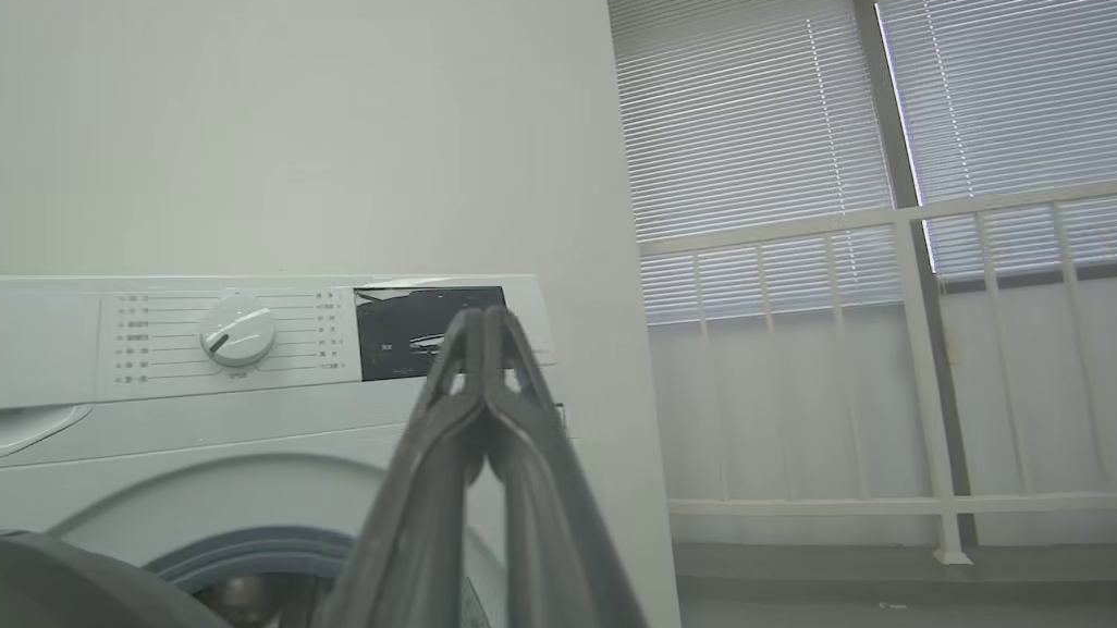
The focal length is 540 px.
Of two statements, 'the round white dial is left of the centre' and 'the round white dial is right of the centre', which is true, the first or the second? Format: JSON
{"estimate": "the first"}
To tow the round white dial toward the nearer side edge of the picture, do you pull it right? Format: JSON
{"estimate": "no"}
